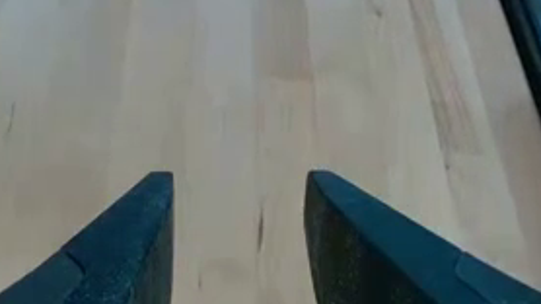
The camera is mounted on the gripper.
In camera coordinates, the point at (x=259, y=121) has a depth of 45 cm.
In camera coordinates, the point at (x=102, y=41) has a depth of 44 cm.
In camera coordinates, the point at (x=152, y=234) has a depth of 8 cm.
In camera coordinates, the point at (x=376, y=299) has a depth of 8 cm.
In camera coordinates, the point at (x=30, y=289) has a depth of 6 cm.
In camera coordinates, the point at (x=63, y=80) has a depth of 42 cm.
